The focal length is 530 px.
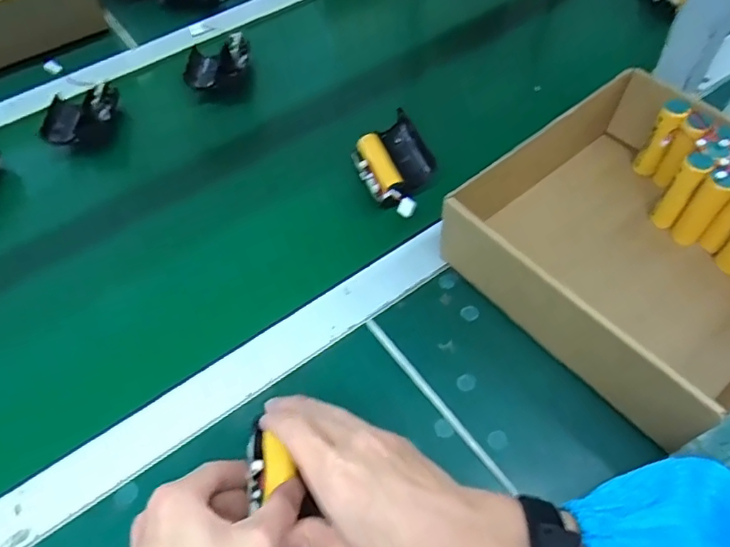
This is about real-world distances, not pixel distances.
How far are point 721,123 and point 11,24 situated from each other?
2.536ft

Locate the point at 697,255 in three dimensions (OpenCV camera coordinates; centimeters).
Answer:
(28.2, -1.6, 44.5)

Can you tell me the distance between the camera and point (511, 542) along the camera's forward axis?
0.263 meters

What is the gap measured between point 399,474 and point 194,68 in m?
0.522

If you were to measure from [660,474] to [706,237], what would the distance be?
0.797 feet

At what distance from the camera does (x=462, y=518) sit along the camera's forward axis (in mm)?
265

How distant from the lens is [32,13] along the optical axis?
653 millimetres

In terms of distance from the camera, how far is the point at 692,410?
31.1 centimetres

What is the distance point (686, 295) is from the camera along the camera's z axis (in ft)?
1.484

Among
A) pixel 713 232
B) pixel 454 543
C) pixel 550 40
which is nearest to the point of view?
pixel 454 543

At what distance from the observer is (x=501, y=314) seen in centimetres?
42.3

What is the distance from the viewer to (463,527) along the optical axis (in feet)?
0.861

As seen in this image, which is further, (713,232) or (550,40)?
(550,40)

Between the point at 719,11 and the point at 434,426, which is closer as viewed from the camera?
the point at 434,426

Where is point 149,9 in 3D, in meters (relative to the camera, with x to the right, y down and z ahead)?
(-0.304, -0.373, 0.748)

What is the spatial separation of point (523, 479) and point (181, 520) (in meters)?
0.218

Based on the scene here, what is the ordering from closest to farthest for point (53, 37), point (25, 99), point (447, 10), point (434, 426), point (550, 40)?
point (434, 426) → point (25, 99) → point (53, 37) → point (447, 10) → point (550, 40)

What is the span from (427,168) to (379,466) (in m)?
0.281

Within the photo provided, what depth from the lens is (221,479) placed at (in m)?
0.325

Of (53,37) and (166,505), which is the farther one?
(53,37)

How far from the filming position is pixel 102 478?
370 millimetres

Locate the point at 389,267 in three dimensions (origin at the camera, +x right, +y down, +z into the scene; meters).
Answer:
(0.021, -0.005, 0.451)

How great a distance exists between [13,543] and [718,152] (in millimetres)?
586
